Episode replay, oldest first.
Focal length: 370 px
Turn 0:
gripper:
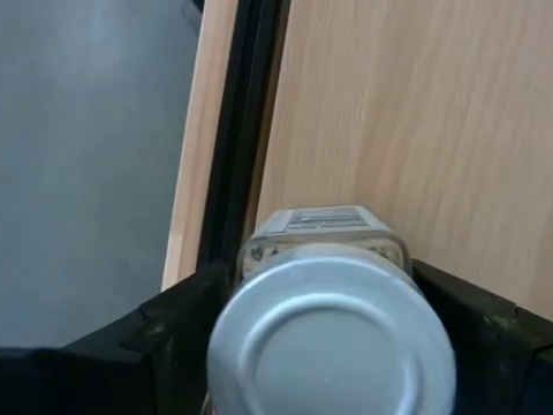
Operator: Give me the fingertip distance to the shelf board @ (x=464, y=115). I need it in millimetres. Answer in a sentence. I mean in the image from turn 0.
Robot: The distance from the fingertips to the shelf board @ (x=464, y=115) is 101 millimeters.
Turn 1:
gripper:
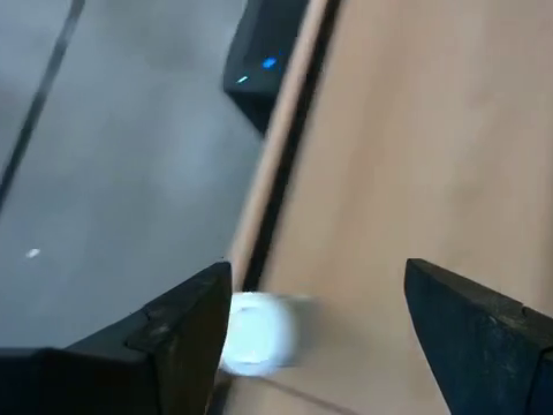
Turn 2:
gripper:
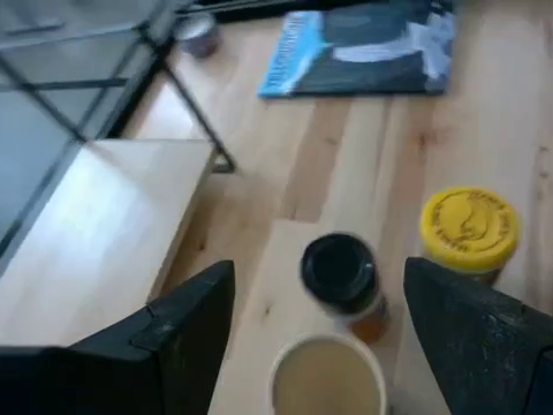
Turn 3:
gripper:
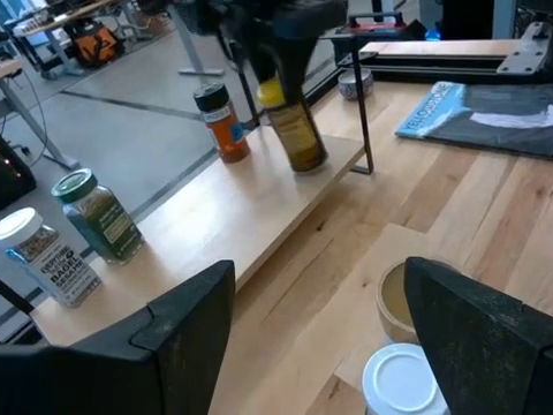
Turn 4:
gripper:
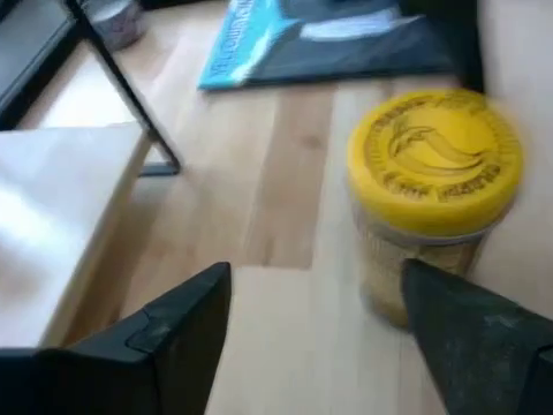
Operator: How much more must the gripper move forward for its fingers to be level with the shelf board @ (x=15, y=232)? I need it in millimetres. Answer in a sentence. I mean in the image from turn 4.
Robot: The forward distance from the fingertips along the gripper's axis to the shelf board @ (x=15, y=232) is 106 millimeters.
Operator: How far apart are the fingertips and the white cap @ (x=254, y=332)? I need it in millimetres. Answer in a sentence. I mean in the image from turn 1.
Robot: The white cap @ (x=254, y=332) lies roughly 121 millimeters from the fingertips.
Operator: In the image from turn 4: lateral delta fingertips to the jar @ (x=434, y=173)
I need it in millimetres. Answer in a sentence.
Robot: The left-right offset of the jar @ (x=434, y=173) with respect to the end effector is 31 millimeters right.
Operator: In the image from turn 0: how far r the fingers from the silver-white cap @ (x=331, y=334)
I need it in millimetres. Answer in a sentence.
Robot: Distance from the claw tips to the silver-white cap @ (x=331, y=334) is estimated at 44 millimeters.
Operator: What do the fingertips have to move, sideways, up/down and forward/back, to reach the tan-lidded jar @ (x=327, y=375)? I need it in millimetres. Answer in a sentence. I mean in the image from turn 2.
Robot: The end effector reaches the tan-lidded jar @ (x=327, y=375) with its fingertips after moving 13 millimeters right, 87 millimeters down and 52 millimeters forward.
